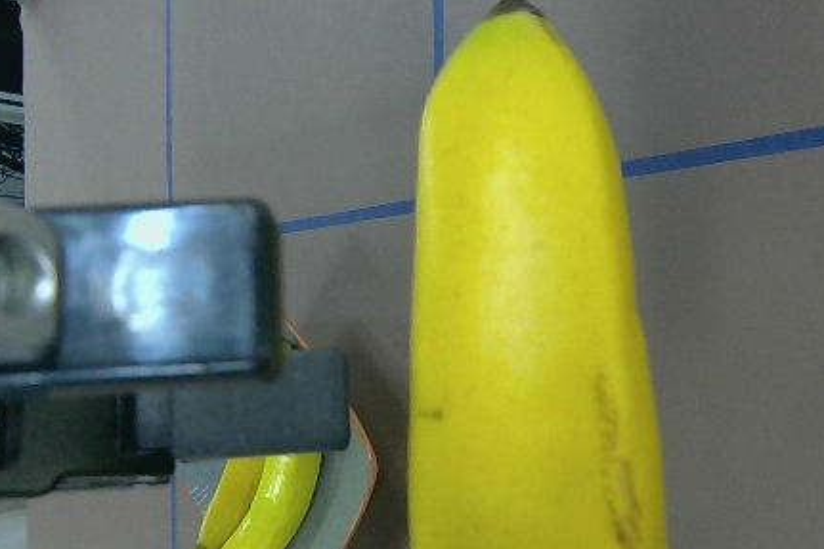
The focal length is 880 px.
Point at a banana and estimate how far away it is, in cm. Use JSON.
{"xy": [540, 538], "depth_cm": 12.0}
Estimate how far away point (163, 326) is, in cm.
12.6
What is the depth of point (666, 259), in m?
0.512
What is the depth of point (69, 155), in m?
1.091
